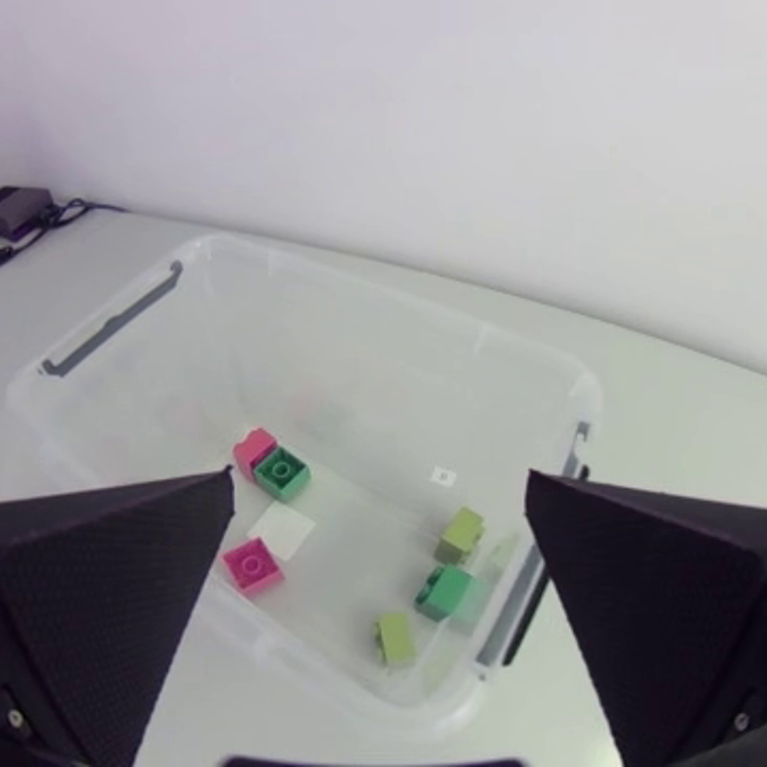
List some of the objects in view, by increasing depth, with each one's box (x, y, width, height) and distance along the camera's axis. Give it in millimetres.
green toy block: [375, 611, 40, 56]; 268 mm
green toy block: [415, 565, 58, 57]; 287 mm
pink toy block: [222, 537, 61, 62]; 310 mm
clear plastic bin: [11, 234, 590, 499]; 313 mm
green toy block: [435, 507, 49, 58]; 314 mm
green toy block: [254, 447, 57, 56]; 375 mm
pink toy block: [232, 428, 45, 54]; 376 mm

